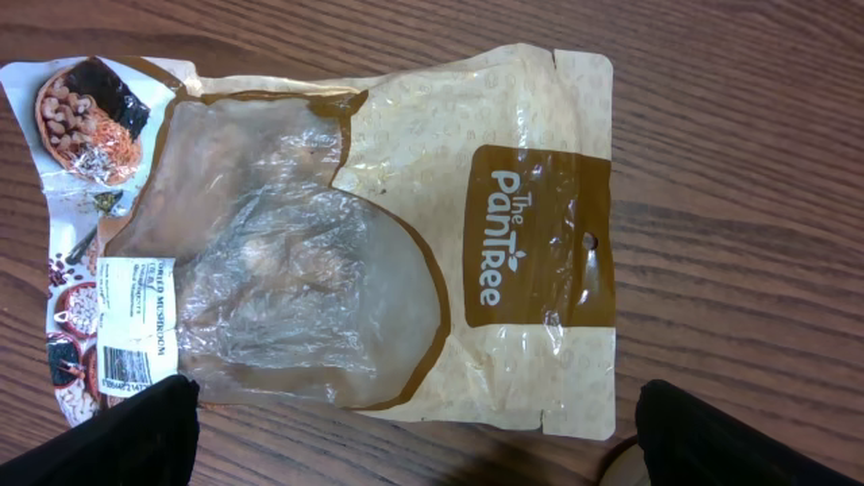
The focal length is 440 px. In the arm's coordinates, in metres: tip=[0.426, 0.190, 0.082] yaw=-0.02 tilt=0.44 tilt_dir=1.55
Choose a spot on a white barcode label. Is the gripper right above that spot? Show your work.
White barcode label: at (137, 339)
Going straight down, the gripper lands at: (428, 338)
Error right in the picture ≈ -0.102 m
Error up in the picture ≈ 0.000 m
Picture right, in the arm's axes = (cos(yaw), sin(yaw)) = (cos(-0.02), sin(-0.02)) = (1.000, -0.020)
Picture up, in the arm's axes = (-sin(yaw), cos(yaw)) = (0.020, 1.000)
Move = error right × picture right + error up × picture up = -0.102 × (1.000, -0.020) + 0.000 × (0.020, 1.000) = (-0.102, 0.002) m
Goal = tip + move = (0.426, 0.190) + (-0.102, 0.002) = (0.324, 0.192) m
Distance to move = √((-0.102)² + 0.002²) = 0.102 m
Lined up (within 0.02 m)? 0.102 ≥ 0.02, so no
